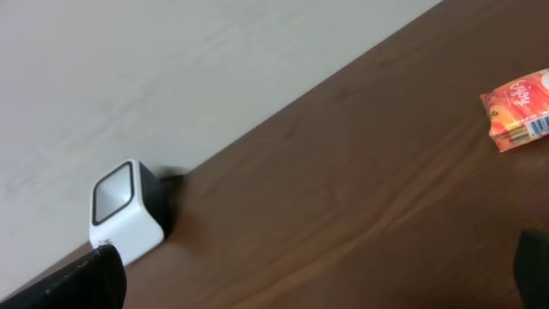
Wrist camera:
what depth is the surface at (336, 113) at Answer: 20.3 inches
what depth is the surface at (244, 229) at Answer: 17.6 inches
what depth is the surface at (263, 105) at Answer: 24.9 inches
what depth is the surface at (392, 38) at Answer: 23.0 inches
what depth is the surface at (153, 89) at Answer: 23.6 inches
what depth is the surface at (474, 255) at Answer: 10.1 inches
